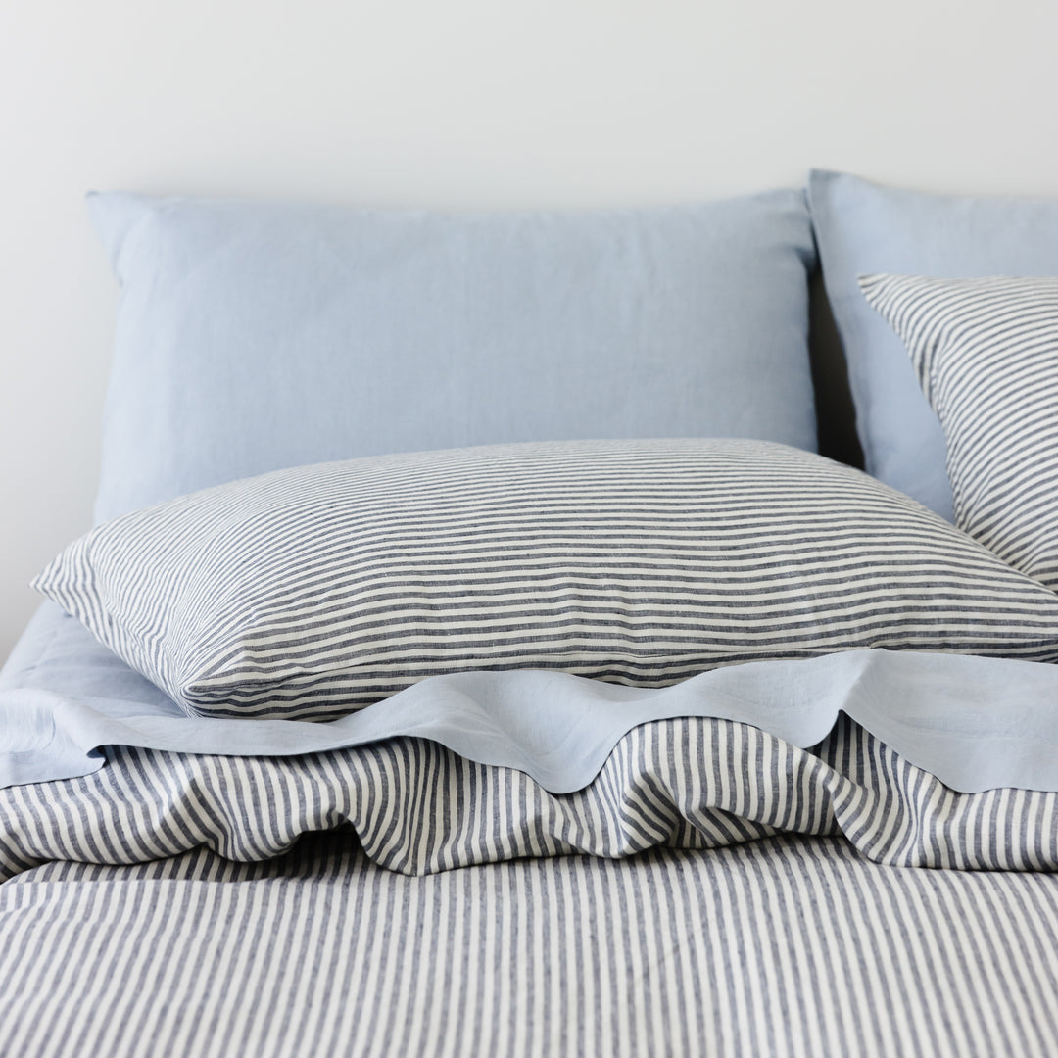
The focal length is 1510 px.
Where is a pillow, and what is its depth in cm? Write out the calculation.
Position in the image: (444, 333)
Edge pixels: (116, 349), (803, 312)
Span in the image = √((803 − 116)² + (349 − 312)²) = 688 px
True span ≈ 67.0 cm
Depth = focal length × true span / span in the image = 1510 × 67.0 / 688 = 147.0 cm
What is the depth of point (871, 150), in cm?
160.2
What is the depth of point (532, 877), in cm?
98.9
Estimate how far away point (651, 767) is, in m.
0.988
